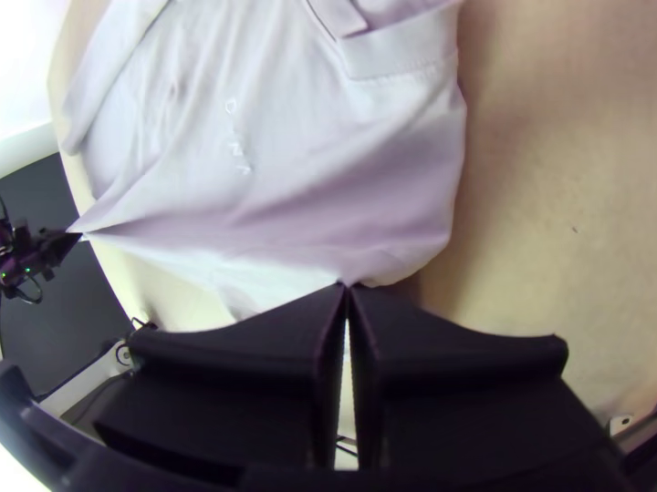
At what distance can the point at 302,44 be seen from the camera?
13.1 centimetres

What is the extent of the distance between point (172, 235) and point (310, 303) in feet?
0.811

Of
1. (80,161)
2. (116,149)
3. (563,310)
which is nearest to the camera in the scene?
(563,310)

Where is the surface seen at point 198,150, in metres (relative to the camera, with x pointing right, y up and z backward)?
(-0.097, 0.068, -0.210)

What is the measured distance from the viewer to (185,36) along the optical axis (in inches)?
6.63

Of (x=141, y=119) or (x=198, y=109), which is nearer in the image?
(x=198, y=109)

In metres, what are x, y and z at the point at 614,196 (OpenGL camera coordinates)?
(0.132, 0.018, -0.099)

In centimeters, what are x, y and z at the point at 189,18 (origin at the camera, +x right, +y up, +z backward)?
(-10.3, 15.7, -16.3)

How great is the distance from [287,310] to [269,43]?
0.140m

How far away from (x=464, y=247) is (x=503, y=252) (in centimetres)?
2.1

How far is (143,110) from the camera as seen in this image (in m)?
0.227

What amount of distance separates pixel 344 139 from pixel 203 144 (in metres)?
0.115

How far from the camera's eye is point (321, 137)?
0.506 feet

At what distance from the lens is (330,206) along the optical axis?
0.173m

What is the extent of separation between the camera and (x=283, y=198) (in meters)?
0.188

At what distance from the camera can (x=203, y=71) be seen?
0.172m

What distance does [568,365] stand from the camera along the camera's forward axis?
0.497ft

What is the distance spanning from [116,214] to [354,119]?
0.325 metres

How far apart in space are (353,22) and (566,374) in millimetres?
247

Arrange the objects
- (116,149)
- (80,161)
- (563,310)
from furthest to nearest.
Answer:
1. (80,161)
2. (116,149)
3. (563,310)

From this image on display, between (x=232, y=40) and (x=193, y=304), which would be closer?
(x=232, y=40)

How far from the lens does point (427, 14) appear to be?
9.8 centimetres

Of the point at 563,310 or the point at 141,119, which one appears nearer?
the point at 563,310
